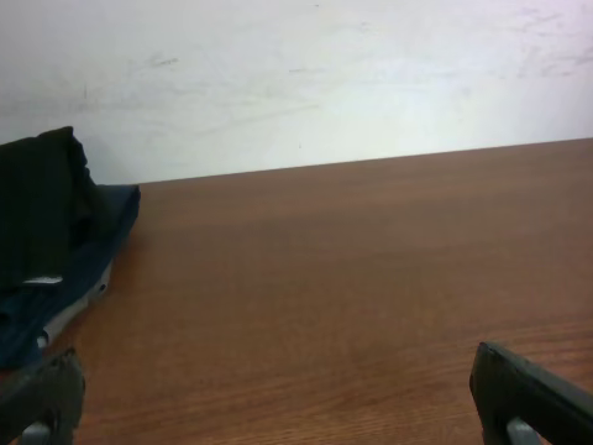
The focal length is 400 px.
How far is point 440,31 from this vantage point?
1.896ft

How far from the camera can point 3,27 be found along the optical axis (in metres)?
0.470

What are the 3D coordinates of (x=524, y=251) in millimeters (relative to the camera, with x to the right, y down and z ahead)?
(239, 31, 429)

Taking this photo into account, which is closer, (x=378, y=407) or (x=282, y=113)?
(x=378, y=407)

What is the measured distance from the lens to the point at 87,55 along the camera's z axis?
503mm

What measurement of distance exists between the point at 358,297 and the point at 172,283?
0.593ft

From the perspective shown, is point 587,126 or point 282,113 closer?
point 282,113

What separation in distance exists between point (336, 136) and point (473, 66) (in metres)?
0.230

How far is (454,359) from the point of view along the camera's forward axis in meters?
0.307

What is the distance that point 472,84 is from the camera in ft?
2.057

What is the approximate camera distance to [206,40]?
1.714 ft

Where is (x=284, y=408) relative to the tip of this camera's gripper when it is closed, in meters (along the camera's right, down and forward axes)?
(-0.004, 0.093, 0.178)

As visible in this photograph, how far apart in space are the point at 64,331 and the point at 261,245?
207mm

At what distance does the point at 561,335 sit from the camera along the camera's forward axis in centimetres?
32.6

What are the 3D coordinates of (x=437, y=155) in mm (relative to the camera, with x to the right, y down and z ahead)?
(231, -110, 666)

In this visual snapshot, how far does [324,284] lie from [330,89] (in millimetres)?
324

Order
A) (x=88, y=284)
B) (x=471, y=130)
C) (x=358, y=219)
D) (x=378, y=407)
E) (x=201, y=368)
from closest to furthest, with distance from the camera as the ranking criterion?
(x=378, y=407), (x=201, y=368), (x=88, y=284), (x=358, y=219), (x=471, y=130)

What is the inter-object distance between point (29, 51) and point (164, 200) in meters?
0.249

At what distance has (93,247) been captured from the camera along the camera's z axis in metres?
0.379

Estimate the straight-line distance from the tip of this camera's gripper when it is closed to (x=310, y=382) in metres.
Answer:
0.212

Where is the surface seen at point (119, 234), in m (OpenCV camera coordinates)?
(-0.189, 0.013, 0.420)

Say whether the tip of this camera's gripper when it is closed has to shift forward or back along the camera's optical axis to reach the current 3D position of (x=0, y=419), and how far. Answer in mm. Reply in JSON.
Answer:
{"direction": "back", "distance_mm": 29}

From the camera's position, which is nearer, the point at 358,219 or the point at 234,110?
the point at 358,219

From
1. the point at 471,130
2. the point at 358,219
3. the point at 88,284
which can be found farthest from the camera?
the point at 471,130

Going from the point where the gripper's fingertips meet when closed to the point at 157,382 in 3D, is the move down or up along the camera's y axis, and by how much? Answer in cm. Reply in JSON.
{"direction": "down", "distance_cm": 8.4}

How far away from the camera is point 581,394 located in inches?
2.72

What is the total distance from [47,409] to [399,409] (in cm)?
24.2
